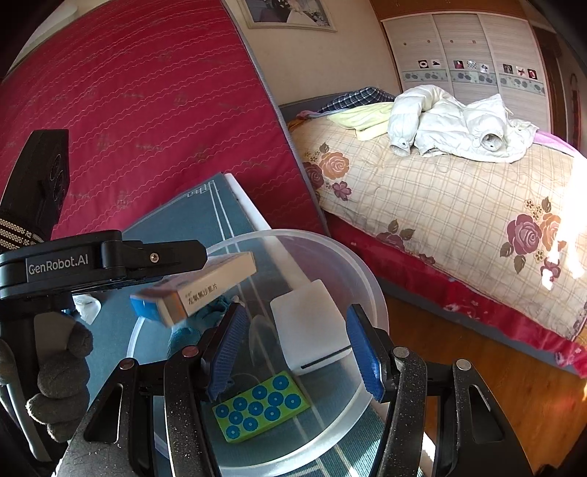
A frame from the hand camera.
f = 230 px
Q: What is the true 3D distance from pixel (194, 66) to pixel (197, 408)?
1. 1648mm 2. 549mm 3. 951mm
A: 3. 951mm
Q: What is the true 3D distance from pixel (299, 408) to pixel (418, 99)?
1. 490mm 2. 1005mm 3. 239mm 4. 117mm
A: 2. 1005mm
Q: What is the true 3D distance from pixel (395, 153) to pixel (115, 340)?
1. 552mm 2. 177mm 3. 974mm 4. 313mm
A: 3. 974mm
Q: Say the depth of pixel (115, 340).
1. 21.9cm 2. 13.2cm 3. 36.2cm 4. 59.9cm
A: 1. 21.9cm
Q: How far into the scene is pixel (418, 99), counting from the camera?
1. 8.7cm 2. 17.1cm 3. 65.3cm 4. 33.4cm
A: 3. 65.3cm
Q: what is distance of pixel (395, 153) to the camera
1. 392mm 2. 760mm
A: 2. 760mm
